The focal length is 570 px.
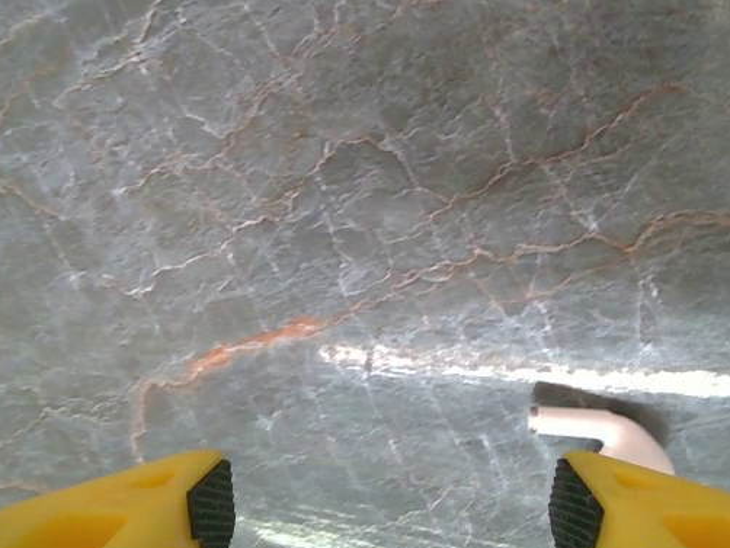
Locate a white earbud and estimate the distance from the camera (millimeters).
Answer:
(591, 425), 132 millimeters

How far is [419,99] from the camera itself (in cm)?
12.6

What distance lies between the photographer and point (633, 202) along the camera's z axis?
116mm

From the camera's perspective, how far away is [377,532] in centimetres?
17.4

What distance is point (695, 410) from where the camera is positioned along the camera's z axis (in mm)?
125

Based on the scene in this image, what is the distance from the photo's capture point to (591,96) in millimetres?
113

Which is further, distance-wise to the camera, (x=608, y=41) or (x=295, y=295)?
(x=295, y=295)

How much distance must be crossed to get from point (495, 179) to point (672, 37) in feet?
0.143

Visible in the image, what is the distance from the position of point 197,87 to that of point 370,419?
101 millimetres

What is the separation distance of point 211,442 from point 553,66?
152 millimetres

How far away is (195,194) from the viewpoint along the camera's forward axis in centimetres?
15.8

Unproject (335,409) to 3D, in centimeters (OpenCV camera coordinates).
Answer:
(-0.8, 3.9, 16.5)

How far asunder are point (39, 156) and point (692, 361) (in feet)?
0.618

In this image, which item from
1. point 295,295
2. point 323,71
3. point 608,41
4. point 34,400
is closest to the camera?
point 608,41

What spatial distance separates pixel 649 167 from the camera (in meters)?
0.113

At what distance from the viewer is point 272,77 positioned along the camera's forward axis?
0.138 metres

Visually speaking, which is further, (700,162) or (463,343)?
(463,343)

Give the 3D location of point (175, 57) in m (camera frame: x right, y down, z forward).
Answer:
(-0.049, -0.056, 0.147)
